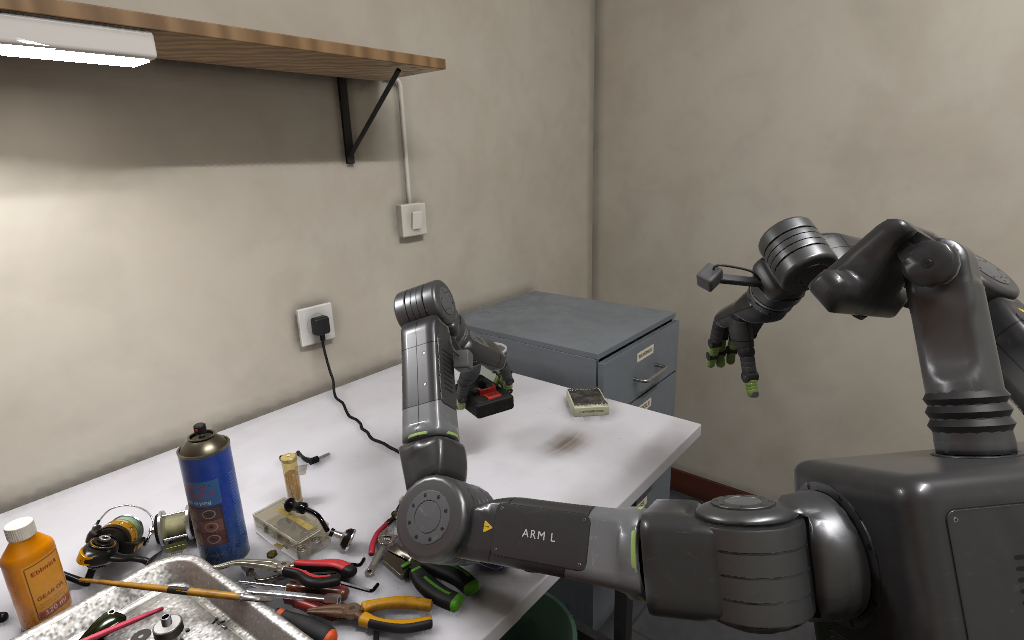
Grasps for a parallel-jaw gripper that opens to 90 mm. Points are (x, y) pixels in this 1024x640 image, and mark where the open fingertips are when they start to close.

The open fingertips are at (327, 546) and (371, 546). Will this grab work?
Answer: No

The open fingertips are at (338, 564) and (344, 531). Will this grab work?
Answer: Yes

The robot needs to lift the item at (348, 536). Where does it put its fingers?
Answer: [[335, 561], [363, 532]]

